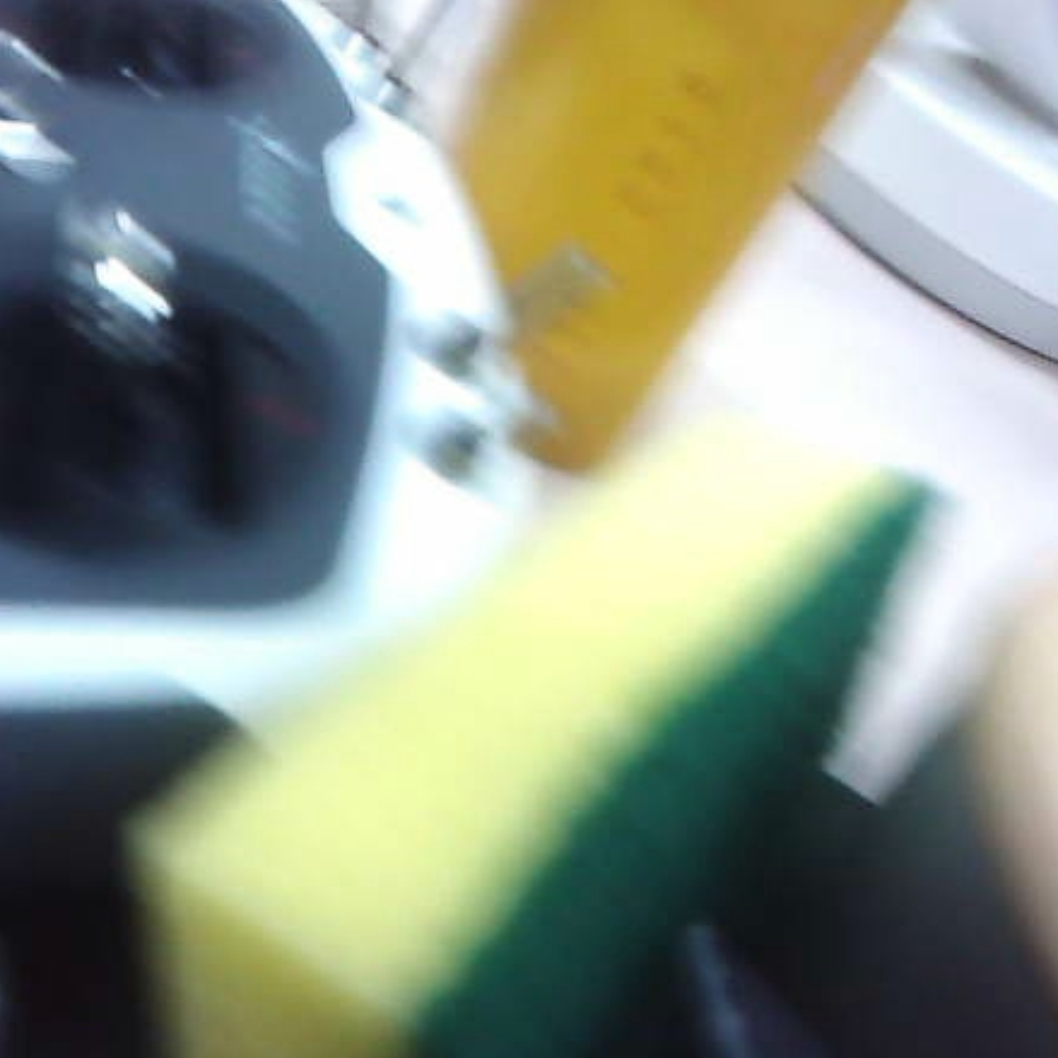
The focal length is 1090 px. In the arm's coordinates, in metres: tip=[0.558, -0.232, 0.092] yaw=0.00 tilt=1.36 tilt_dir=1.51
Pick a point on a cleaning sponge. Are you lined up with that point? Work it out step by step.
Cleaning sponge: pixel (425, 885)
Going straight down, the gripper lands at: (330, 942)
Offset right in the picture ≈ 0.003 m
Offset up in the picture ≈ -0.006 m, ignoring height (the point only appears above the landing spot because of the viewpoint)
Picture right, in the arm's axes = (cos(yaw), sin(yaw)) = (cos(0.00), sin(0.00)) = (1.000, 0.000)
Picture up, in the arm's axes = (-sin(yaw), cos(yaw)) = (0.000, 1.000)
Move = offset right × picture right + offset up × picture up = 0.003 × (1.000, 0.000) + (-0.006) × (0.000, 1.000) = (0.003, -0.006) m
New position = tip + move = (0.558, -0.232) + (0.003, -0.006) = (0.561, -0.238) m
Distance to move = √(0.003² + (-0.006)²) = 0.007 m
Lined up (within 0.02 m)? 0.007 < 0.02, so yes
